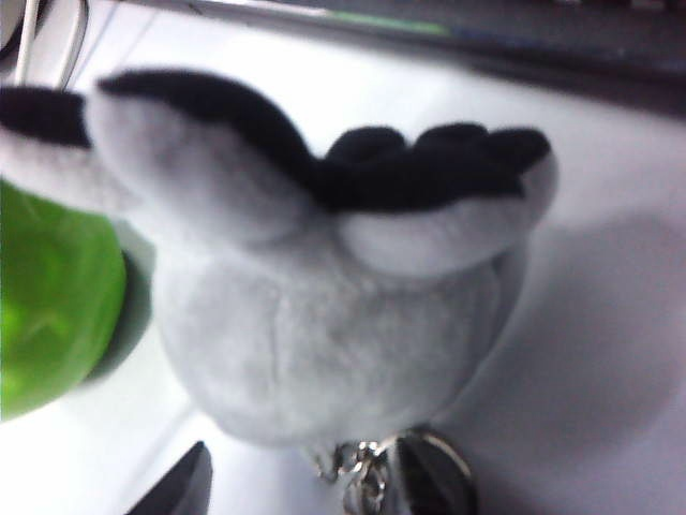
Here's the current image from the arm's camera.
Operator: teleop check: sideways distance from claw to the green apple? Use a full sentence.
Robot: Measured sideways from the fingers, the position of the green apple is 2.6 inches left.
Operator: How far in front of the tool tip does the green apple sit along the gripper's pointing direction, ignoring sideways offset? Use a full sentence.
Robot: Looking down the gripper's axis, the fingertips are behind the green apple by 1.6 inches.
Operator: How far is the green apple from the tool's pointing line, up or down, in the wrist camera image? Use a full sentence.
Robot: According to the wrist camera, the green apple sits relative to the claw's center line at 0.4 inches up.
